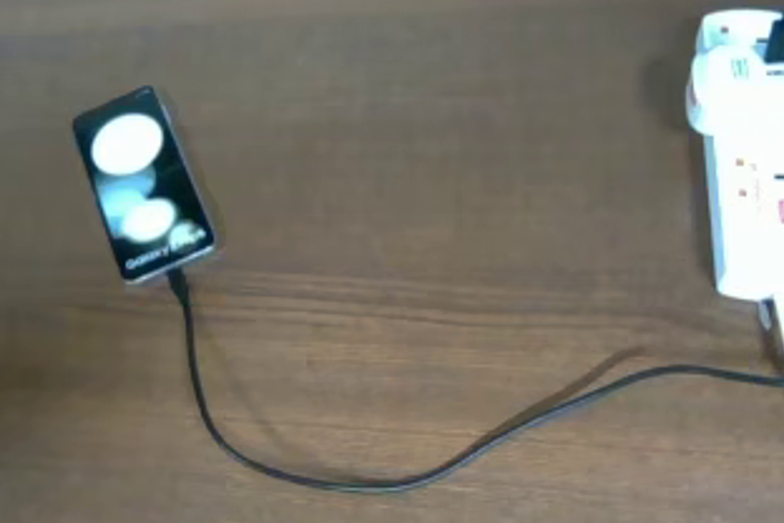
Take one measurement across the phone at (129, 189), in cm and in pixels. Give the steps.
Real size ≈ 7.3 cm
Opposite edges: (97, 203), (188, 165)
Size in the image = √((188 − 97)² + (203 − 165)²) = 99 px
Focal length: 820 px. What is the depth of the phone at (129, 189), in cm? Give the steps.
Distance = focal length × real size ÷ size in the image = 820 × 7.3 ÷ 99 = 60.5 cm
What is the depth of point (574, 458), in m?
0.46
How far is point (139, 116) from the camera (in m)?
0.64
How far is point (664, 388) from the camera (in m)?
0.47
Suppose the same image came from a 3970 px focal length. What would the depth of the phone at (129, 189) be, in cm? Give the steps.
Distance = focal length × real size ÷ size in the image = 3970 × 7.3 ÷ 99 = 292.7 cm
